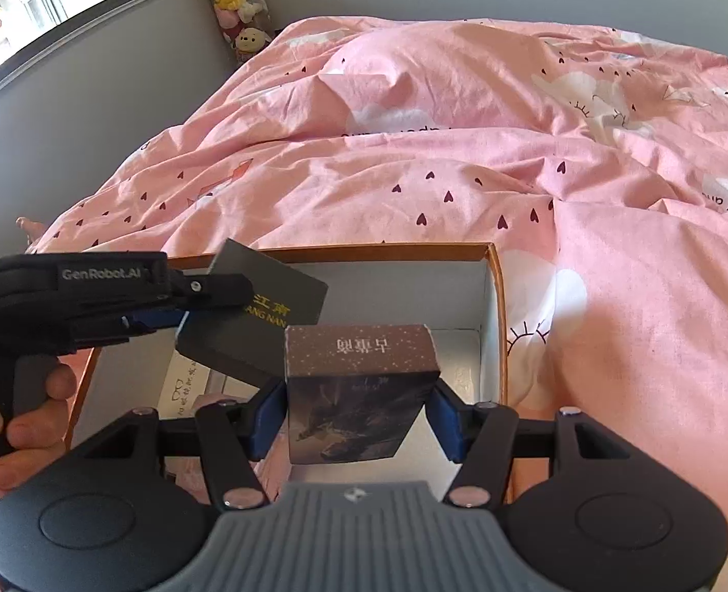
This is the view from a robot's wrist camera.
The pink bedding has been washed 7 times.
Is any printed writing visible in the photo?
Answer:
Yes, there is.
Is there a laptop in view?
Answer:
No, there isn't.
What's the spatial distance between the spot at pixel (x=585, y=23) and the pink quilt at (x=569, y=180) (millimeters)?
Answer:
About 1655 millimetres.
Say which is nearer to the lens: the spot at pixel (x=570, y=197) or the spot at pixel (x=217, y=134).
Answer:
The spot at pixel (x=570, y=197) is closer.
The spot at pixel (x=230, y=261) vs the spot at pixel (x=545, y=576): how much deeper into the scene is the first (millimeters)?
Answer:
The spot at pixel (x=230, y=261) is farther by 160 millimetres.
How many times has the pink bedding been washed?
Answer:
The pink bedding has been washed 7 times.
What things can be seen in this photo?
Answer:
Two small dark boxes, a larger open box, pink bedding, black grippers, a hand and plush toys.
